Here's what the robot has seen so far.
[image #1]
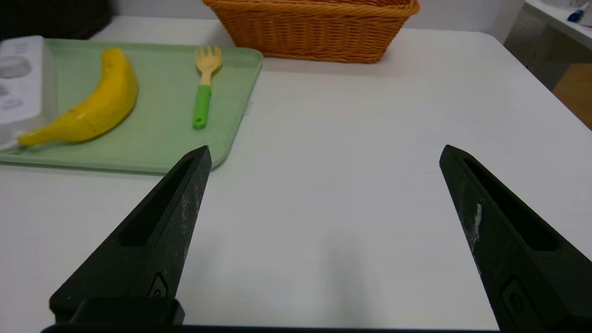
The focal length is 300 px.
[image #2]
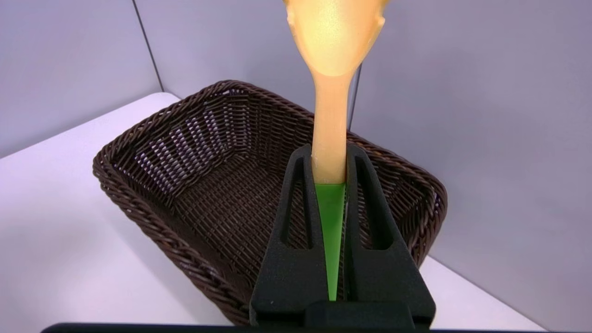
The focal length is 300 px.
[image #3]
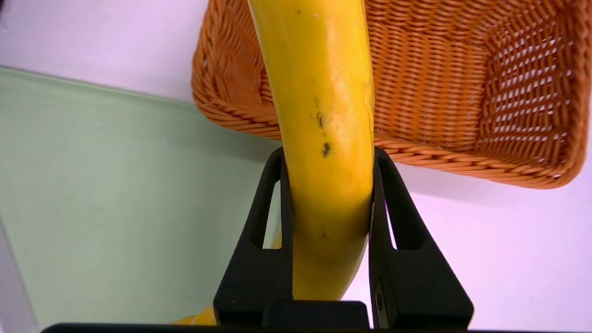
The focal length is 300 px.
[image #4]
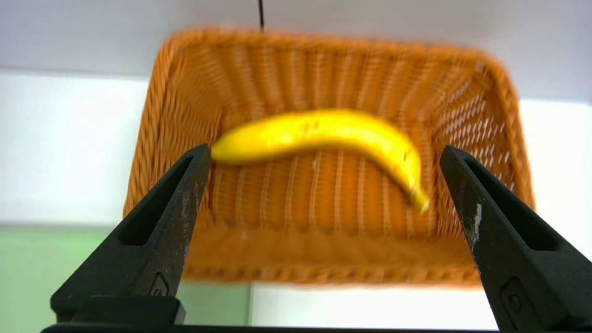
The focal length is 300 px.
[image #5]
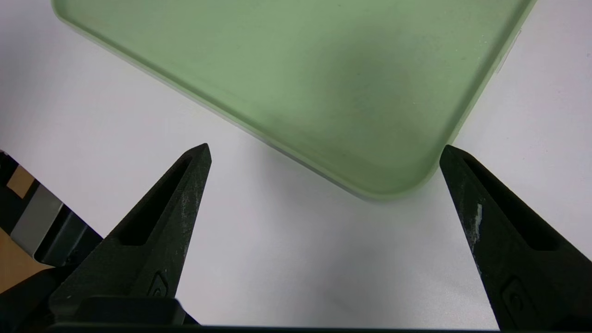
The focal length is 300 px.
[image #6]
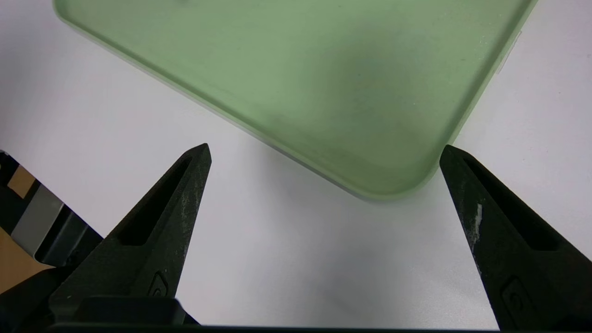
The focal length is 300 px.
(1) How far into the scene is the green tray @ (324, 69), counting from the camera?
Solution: I'd say 21.7 cm.
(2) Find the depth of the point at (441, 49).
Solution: It's about 19.6 cm away.
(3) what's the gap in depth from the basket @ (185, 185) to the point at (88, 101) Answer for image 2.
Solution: The point at (88, 101) sits 10.8 cm further back.
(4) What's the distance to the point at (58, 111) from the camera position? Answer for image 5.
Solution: That's 28.8 cm.
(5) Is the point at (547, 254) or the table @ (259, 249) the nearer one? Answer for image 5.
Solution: The point at (547, 254), by the look of it.
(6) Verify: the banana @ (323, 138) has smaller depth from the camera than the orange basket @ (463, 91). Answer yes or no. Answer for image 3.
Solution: Yes.
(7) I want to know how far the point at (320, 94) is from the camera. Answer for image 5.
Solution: It's roughly 21.5 cm from the lens.
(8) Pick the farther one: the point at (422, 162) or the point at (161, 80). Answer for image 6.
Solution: I think the point at (161, 80).
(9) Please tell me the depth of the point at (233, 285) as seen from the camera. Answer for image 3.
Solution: 6.6 cm, roughly.
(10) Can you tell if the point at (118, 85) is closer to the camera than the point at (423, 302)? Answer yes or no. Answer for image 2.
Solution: No.
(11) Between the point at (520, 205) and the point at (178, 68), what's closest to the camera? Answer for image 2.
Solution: Pretty sure it's the point at (520, 205).
